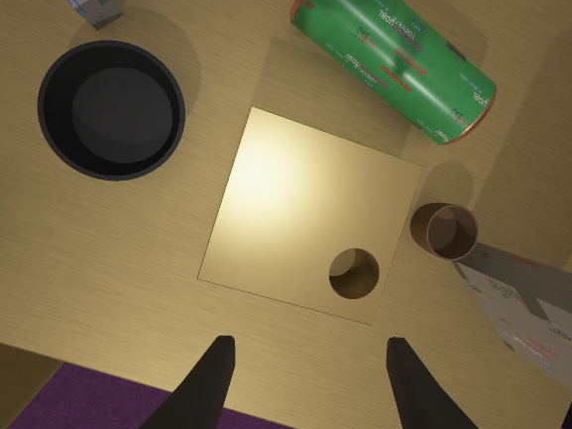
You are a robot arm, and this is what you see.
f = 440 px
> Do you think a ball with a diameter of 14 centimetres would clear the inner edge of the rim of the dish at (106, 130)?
No.
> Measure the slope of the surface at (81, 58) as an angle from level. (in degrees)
73 degrees.
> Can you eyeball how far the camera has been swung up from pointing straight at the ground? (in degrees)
9 degrees.
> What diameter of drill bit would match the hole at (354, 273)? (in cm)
3 centimetres.
